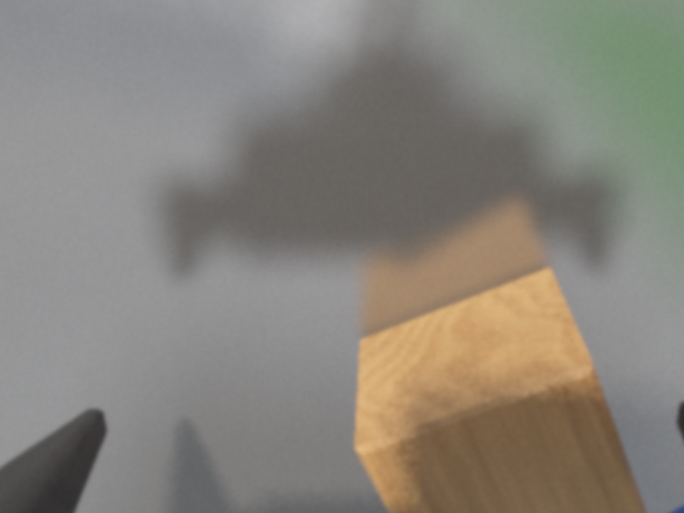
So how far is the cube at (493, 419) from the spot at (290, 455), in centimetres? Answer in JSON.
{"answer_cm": 6.7}

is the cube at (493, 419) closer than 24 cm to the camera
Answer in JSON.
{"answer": true}

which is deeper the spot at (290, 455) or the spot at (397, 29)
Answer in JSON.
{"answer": "spot at (290, 455)"}

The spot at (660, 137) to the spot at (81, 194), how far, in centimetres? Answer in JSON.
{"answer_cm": 11.0}

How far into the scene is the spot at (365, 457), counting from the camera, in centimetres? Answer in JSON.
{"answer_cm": 14.1}

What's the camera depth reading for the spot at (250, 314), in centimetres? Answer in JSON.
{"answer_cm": 17.8}

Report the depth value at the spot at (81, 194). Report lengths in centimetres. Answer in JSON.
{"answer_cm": 17.0}

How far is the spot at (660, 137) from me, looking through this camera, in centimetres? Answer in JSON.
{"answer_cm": 16.1}

